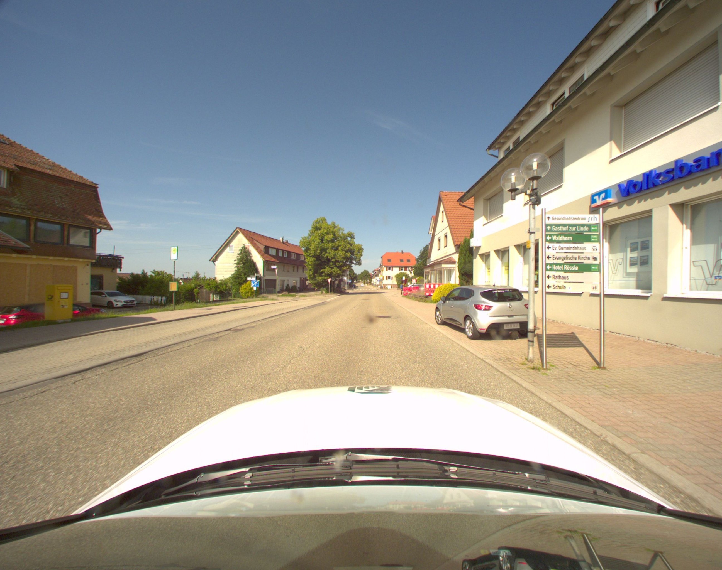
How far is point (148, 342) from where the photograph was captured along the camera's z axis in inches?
287

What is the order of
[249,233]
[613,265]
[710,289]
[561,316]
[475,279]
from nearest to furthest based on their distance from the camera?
[710,289]
[613,265]
[561,316]
[475,279]
[249,233]

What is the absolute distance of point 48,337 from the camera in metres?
7.28

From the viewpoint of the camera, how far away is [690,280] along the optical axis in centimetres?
596

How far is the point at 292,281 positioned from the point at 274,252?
7565 mm

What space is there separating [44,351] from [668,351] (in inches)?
532

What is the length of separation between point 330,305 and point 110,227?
18958mm

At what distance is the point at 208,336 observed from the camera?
8.46 meters

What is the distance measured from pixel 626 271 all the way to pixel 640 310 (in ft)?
4.62

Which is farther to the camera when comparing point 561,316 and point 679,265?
point 561,316

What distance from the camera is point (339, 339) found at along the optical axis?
24.6 feet

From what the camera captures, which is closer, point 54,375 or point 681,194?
point 54,375

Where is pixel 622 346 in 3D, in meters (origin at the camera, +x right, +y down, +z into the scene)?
(5.56, 1.36, 5.85)

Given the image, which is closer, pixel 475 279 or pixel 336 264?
pixel 475 279

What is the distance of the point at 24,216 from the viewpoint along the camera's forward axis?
17.2m

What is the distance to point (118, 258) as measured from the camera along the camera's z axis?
2712cm

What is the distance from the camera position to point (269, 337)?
802 centimetres

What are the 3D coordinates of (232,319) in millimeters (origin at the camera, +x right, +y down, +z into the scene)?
(-5980, 1590, 12119)

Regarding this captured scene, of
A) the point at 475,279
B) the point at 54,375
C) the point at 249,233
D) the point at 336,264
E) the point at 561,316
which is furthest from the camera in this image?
the point at 249,233

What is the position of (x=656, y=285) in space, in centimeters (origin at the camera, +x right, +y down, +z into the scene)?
(657, 5, 610)

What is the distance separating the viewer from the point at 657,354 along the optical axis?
203 inches

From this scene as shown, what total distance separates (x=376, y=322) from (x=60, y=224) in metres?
24.2

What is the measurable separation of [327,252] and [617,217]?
3548cm
